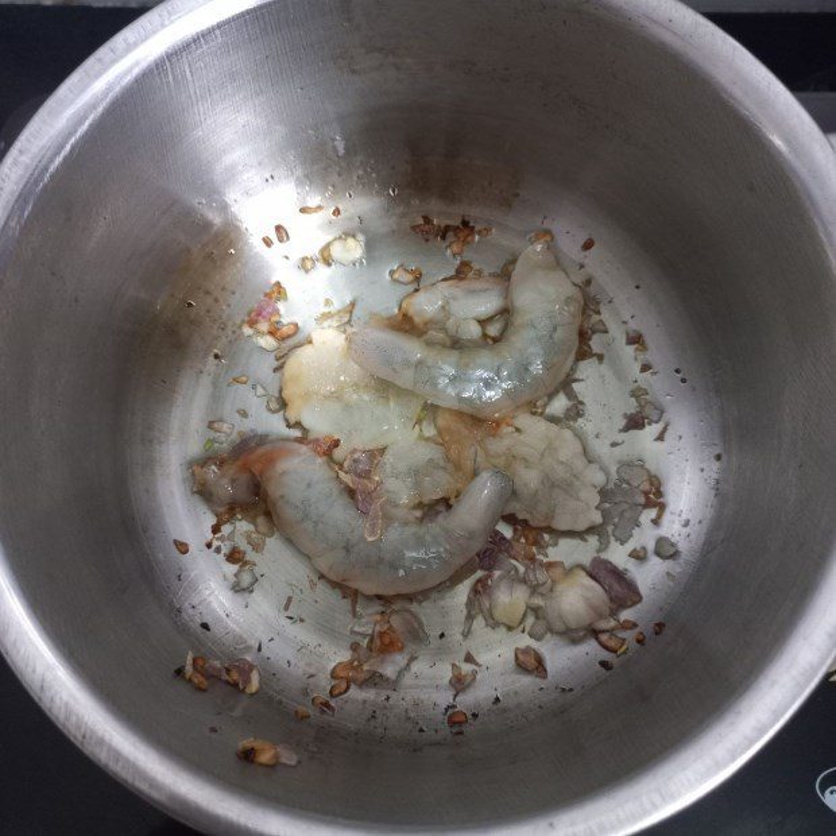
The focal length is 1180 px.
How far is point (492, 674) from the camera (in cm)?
24.1
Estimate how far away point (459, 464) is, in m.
0.24
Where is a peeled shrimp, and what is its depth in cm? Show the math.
Position in the image: (341, 522)
Endpoints: (198, 484), (479, 549)
Apparent size = √((479 - 198)² + (549 - 484)²) = 288 px
Physical size ≈ 5.8 cm
Depth = focal length × physical size / apparent size = 1180 × 5.8 / 288 = 23.8 cm
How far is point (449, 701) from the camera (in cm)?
23.9
